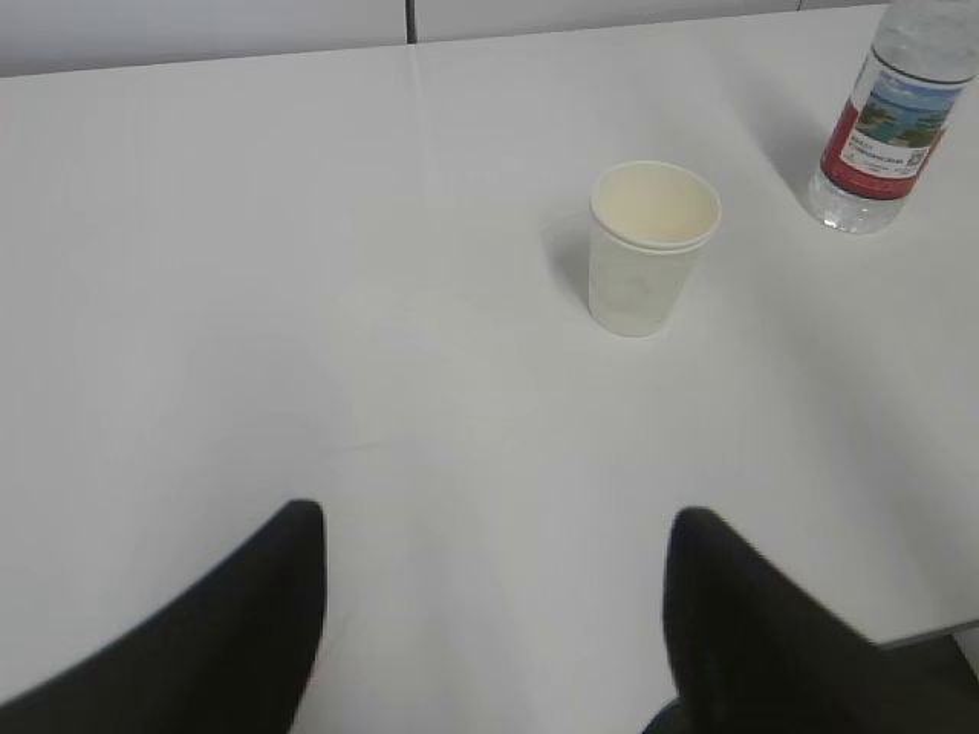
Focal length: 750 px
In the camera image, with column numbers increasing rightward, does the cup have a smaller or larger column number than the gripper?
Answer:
Larger
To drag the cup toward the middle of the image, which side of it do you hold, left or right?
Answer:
Left
